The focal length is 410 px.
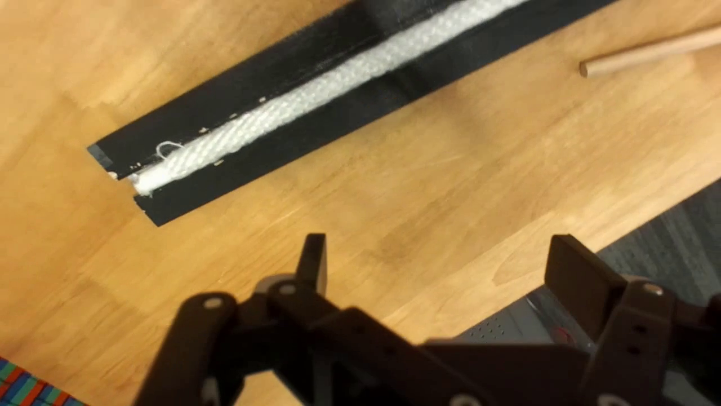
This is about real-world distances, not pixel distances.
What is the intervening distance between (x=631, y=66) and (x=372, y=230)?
244 millimetres

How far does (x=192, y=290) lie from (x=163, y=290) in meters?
0.026

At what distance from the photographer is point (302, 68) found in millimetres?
249

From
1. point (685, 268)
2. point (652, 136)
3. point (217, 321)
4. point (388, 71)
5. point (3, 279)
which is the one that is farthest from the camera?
point (685, 268)

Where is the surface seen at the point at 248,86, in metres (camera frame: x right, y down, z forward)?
(-0.070, -0.072, 0.252)

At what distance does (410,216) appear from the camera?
1.214 feet

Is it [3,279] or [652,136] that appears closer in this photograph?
[652,136]

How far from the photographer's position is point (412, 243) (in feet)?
1.258

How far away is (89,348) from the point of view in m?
0.416

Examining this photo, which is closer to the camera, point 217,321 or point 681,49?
point 217,321

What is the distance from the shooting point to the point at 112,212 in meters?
0.349

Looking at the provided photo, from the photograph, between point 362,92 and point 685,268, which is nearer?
point 362,92

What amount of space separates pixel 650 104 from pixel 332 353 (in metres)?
0.361

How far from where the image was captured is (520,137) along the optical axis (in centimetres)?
34.2

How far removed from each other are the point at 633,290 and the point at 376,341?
78mm

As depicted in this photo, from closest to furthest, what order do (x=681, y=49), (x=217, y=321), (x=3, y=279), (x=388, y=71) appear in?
1. (x=217, y=321)
2. (x=388, y=71)
3. (x=681, y=49)
4. (x=3, y=279)

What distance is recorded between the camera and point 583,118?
0.338m

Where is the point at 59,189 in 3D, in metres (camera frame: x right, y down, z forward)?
(-0.247, -0.013, 0.337)

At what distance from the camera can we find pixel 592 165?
358mm

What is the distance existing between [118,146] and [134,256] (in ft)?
0.470

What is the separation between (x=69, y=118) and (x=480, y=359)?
0.345 meters

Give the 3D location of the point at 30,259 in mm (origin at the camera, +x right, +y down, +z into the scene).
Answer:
(-294, 48, 366)

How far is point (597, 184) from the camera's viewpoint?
0.367 m
